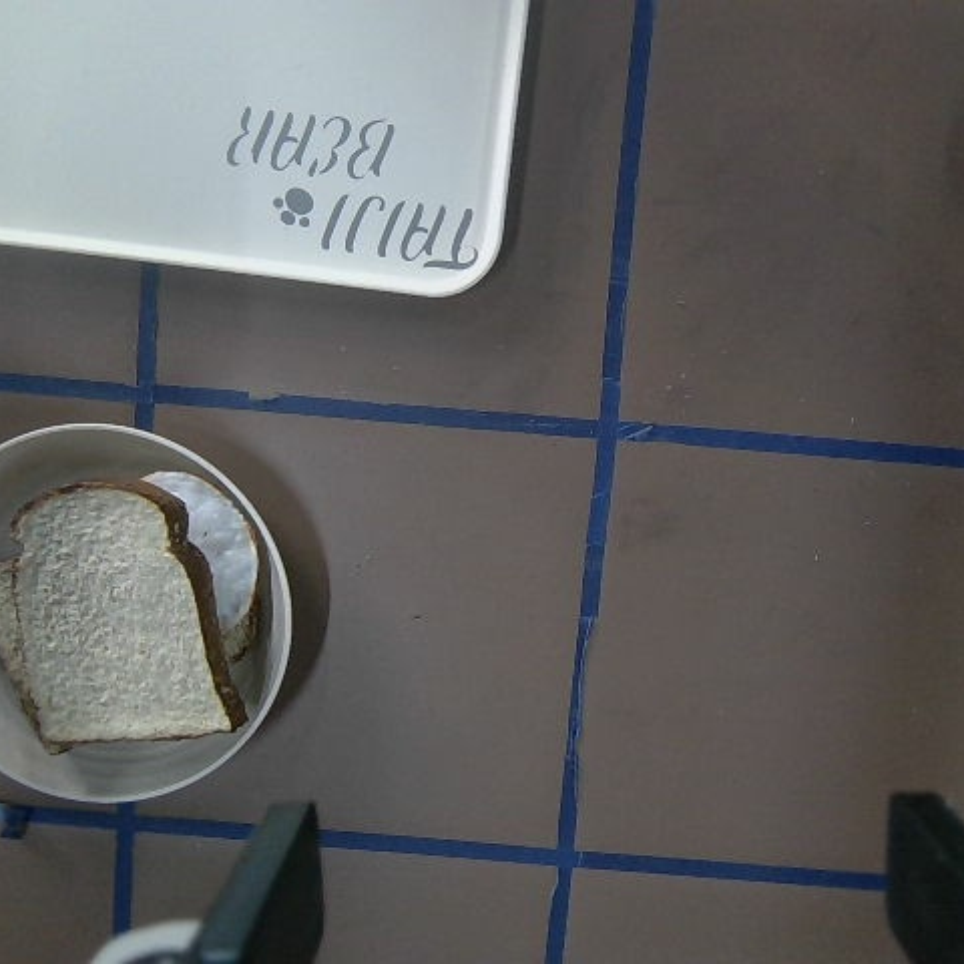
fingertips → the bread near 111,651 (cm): 37.1
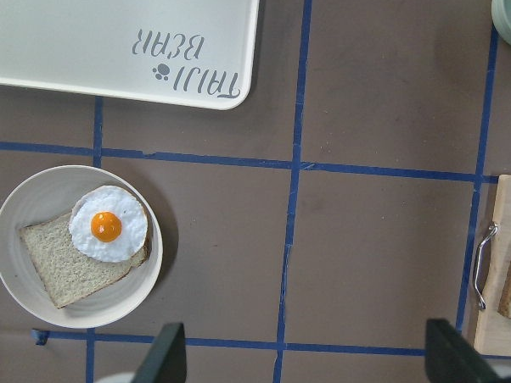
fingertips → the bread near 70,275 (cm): 40.0
